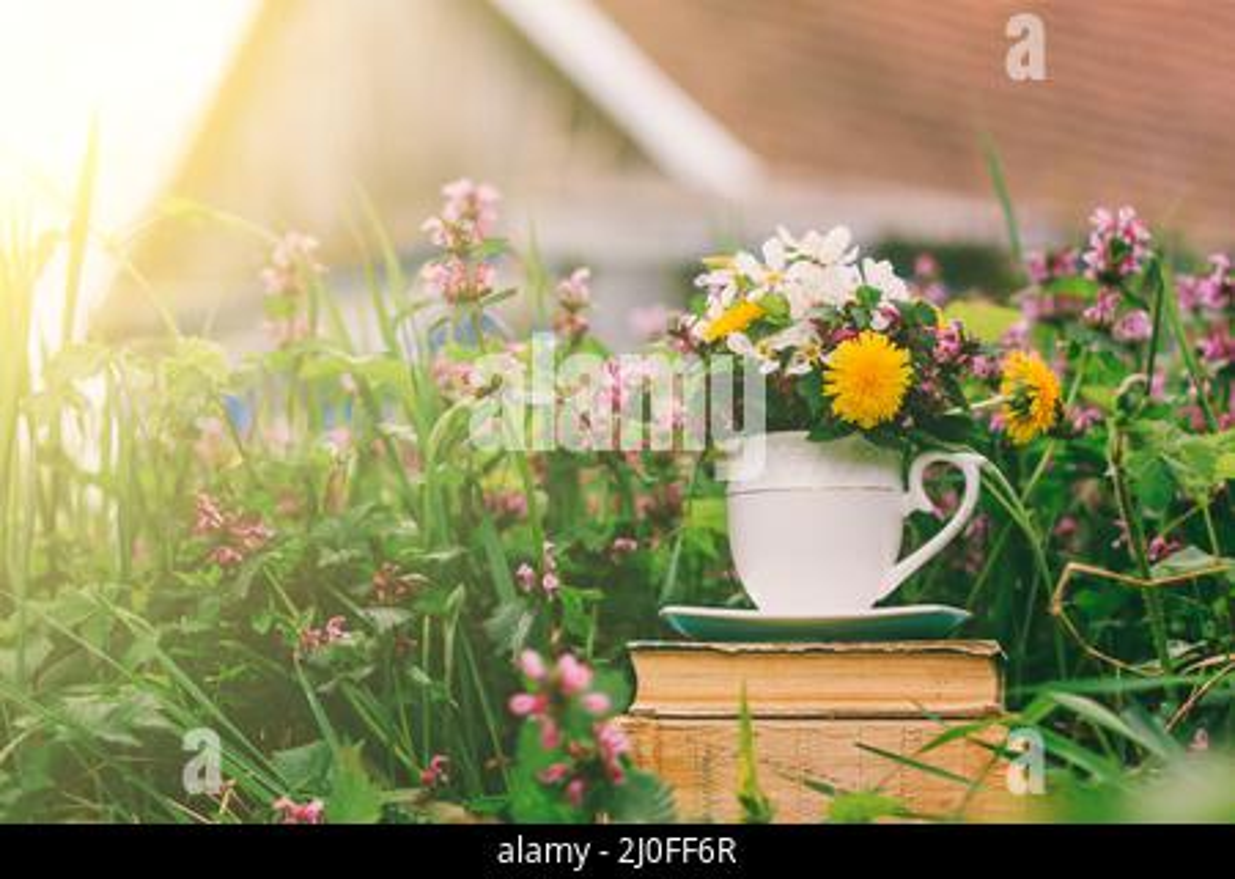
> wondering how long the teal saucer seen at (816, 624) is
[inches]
5.6 inches
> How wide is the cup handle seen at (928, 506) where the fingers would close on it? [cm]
3.2 centimetres
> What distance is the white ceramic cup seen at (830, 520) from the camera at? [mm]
1431 millimetres
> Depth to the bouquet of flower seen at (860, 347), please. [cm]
145.7 centimetres
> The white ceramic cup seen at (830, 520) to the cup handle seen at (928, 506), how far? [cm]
5.4 centimetres
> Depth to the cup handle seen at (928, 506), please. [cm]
145.1 centimetres
